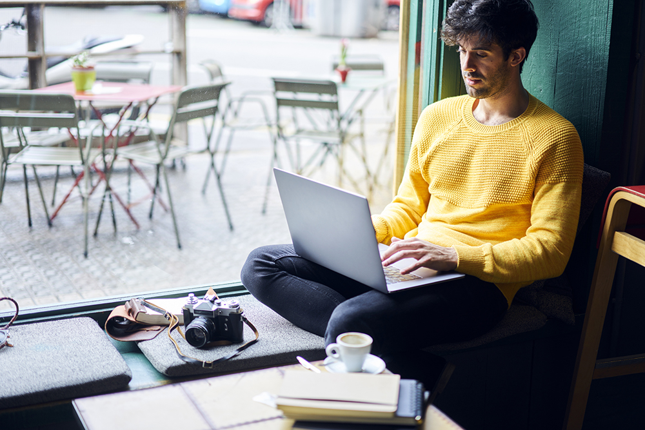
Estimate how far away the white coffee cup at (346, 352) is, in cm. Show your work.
Endpoints: (325, 350), (370, 350)
Physical size ≈ 8.7 cm
Apparent size = 370 − 325 = 45 px
Focal length ≈ 630 px
Distance = focal length × physical size / apparent size = 630 × 8.7 / 45 = 121.8 cm
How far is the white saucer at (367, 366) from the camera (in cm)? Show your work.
Endpoints: (323, 362), (385, 364)
Physical size ≈ 12.4 cm
Apparent size = √((385 − 323)² + (364 − 362)²) = 62 px
Distance = focal length × physical size / apparent size = 630 × 12.4 / 62 = 126.0 cm
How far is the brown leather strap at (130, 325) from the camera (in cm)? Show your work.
Endpoints: (110, 313), (154, 337)
Physical size ≈ 15.2 cm
Apparent size = √((154 − 110)² + (337 − 313)²) = 50 px
Distance = focal length × physical size / apparent size = 630 × 15.2 / 50 = 191.5 cm
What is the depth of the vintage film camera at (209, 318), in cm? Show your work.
Endpoints: (184, 321), (243, 321)
Physical size ≈ 16.2 cm
Apparent size = 243 − 184 = 59 px
Distance = focal length × physical size / apparent size = 630 × 16.2 / 59 = 173.0 cm
